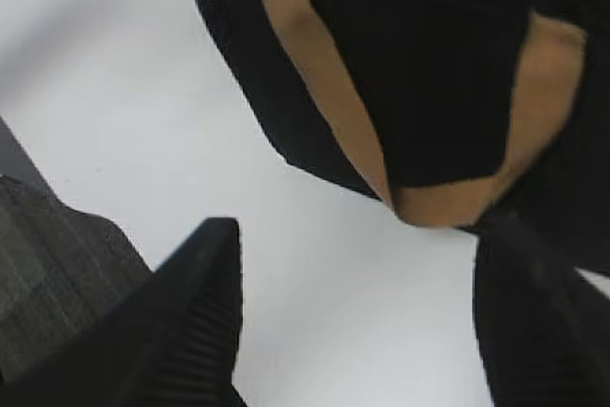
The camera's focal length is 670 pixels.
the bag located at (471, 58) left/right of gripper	right
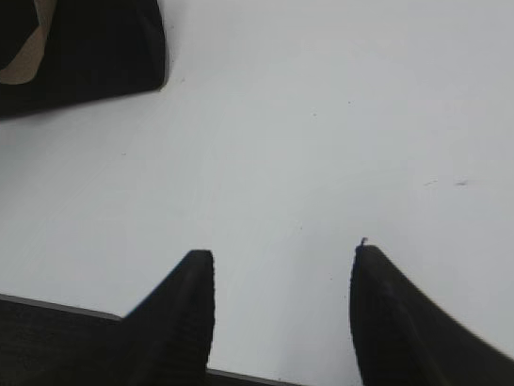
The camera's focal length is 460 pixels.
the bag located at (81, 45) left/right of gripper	left
